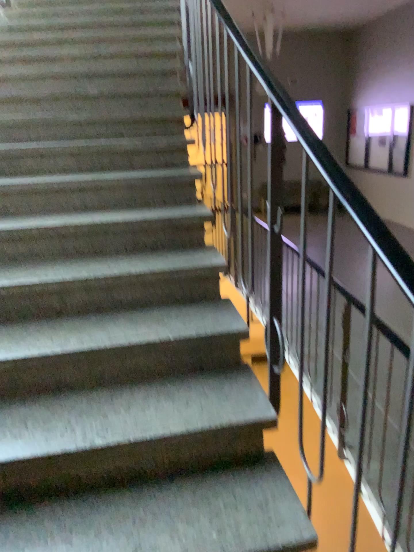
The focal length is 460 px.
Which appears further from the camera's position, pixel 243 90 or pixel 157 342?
pixel 157 342

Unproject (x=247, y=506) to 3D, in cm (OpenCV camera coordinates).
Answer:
(12, 65, 126)

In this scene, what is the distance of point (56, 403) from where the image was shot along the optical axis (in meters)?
1.50

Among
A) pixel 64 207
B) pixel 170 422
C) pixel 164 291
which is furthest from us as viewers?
pixel 64 207

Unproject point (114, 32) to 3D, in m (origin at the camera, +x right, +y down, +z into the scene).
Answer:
(-0.80, -2.07, 3.97)

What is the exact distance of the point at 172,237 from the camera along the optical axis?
2.21m

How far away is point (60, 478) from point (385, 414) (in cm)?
141

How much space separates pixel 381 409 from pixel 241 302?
2.93ft

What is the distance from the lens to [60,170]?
248 cm

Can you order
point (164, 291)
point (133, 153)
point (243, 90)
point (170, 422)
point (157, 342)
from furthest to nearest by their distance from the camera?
point (133, 153), point (164, 291), point (157, 342), point (243, 90), point (170, 422)

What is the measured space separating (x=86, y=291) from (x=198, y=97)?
997 millimetres

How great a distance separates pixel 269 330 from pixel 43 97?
2442 mm

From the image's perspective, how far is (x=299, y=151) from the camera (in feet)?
3.76

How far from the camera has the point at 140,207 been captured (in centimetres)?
237

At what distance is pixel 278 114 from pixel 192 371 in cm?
92

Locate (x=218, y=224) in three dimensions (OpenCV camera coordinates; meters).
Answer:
(0.05, -0.20, 2.03)

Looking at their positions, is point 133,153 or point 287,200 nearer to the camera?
point 287,200

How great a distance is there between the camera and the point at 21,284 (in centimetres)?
173

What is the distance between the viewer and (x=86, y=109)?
2.90m

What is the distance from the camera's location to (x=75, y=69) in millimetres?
3369

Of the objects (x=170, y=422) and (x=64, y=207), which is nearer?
(x=170, y=422)

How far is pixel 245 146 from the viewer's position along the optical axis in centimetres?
153

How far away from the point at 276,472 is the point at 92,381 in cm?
68
